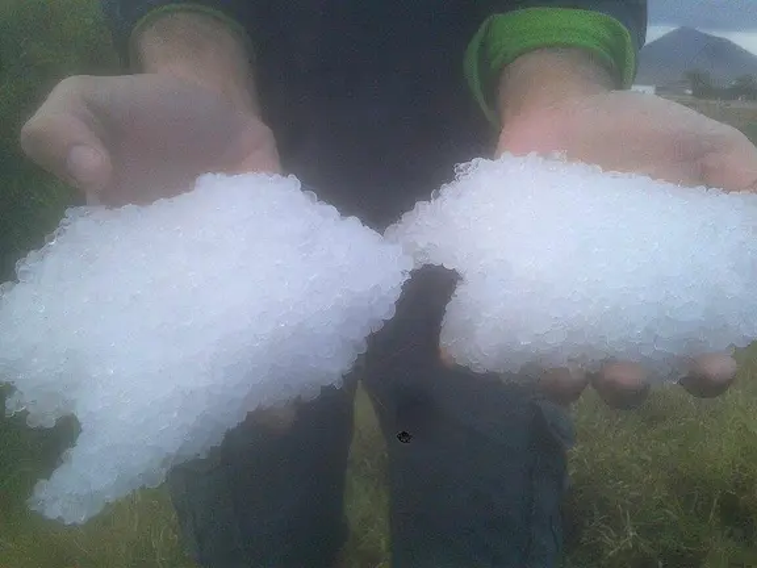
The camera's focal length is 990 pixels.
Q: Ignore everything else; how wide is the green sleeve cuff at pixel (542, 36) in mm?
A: 110
